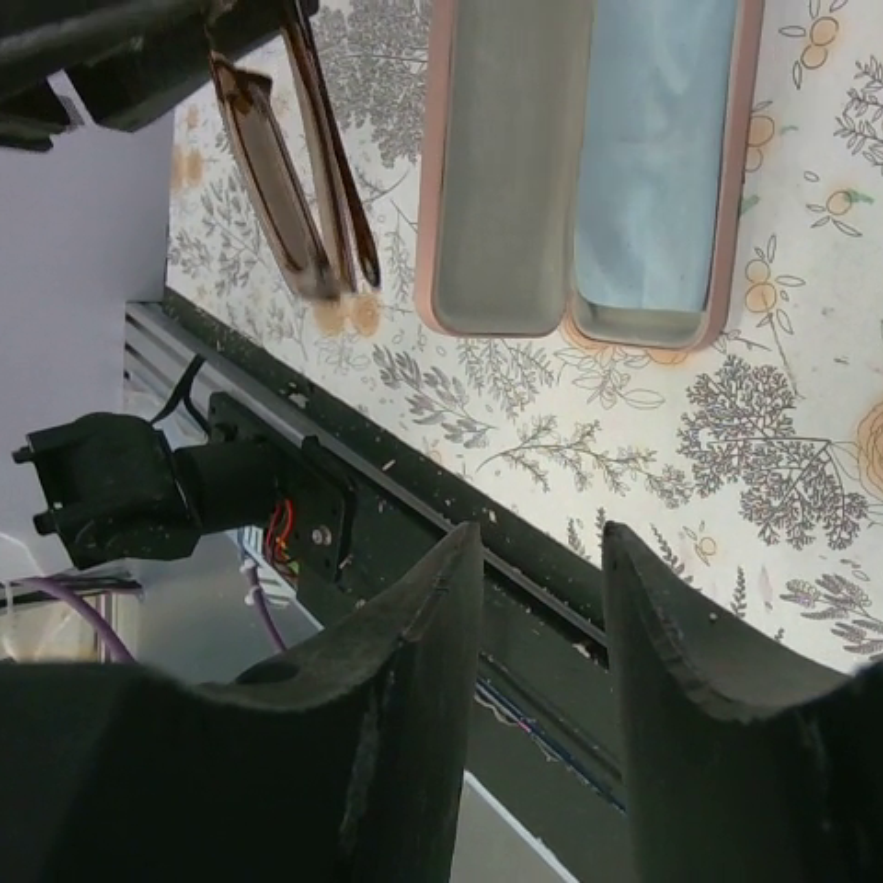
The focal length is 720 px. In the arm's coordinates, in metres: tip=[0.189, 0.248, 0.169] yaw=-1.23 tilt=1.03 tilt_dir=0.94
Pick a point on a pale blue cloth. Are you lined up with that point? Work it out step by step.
Pale blue cloth: pixel (659, 68)
Spot straight below the gripper: (835, 474)
Error right in the image ≈ -0.070 m
Error up in the image ≈ 0.159 m
Image right, in the arm's axes = (cos(yaw), sin(yaw)) = (cos(-1.23), sin(-1.23)) = (0.334, -0.942)
Image up, in the arm's axes = (-sin(yaw), cos(yaw)) = (0.942, 0.334)
Move = error right · image right + error up · image up = -0.070 · (0.334, -0.942) + 0.159 · (0.942, 0.334) = (0.126, 0.119) m
New position = tip + move = (0.189, 0.248) + (0.126, 0.119) = (0.315, 0.367) m
Length of the move = √(0.126² + 0.119²) = 0.173 m
Lined up (within 0.02 m)? 0.173 ≥ 0.02, so no
